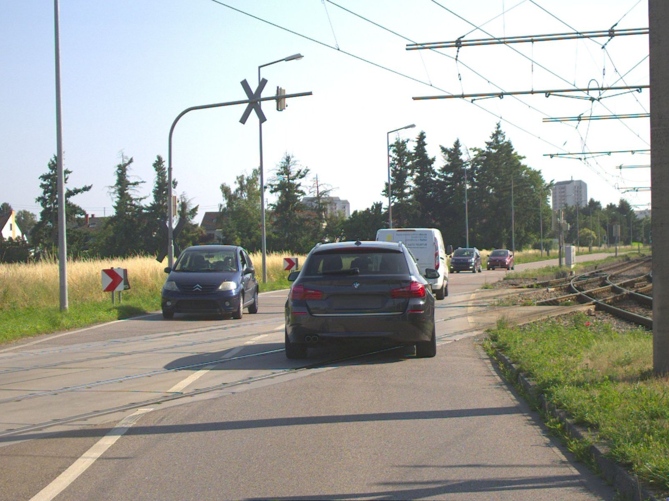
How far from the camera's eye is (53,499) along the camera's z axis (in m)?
8.07

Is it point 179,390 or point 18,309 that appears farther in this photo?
point 18,309

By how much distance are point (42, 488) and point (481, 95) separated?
3392 centimetres

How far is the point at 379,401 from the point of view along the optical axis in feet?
41.9

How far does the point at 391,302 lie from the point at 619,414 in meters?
6.25

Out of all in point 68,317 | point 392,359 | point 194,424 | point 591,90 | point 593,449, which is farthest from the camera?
point 591,90

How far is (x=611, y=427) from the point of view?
10095 mm

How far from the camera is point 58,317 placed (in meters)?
25.3

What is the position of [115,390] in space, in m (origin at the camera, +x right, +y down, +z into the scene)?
(-2.14, 1.37, 14.02)

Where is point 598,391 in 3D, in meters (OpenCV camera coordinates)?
(2.25, 1.20, 12.24)

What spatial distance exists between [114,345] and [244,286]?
866 centimetres

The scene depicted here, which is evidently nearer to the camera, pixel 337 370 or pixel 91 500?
pixel 91 500

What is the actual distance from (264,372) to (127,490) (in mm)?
7559

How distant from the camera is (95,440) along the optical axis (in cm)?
1030

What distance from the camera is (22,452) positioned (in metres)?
9.68

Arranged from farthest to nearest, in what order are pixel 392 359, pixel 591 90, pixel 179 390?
pixel 591 90 > pixel 392 359 > pixel 179 390

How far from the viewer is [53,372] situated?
53.9 ft

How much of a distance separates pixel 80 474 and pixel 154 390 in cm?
501

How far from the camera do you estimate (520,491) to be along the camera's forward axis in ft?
27.9

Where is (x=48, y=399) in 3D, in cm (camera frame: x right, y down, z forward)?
(-263, 137, 1318)

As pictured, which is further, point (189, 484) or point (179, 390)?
point (179, 390)

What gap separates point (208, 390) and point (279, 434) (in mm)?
3320

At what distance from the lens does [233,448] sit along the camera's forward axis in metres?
10.0
